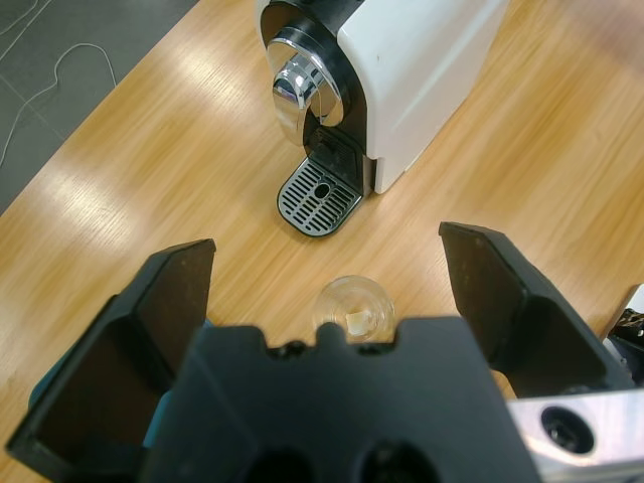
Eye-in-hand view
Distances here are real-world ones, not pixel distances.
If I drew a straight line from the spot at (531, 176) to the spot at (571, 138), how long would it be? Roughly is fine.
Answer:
~3 inches
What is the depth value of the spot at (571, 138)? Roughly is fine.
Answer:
~14 inches
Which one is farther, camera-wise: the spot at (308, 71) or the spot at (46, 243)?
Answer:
the spot at (46, 243)
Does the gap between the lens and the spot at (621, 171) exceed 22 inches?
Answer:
no
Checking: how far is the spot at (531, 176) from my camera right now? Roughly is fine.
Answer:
~14 inches
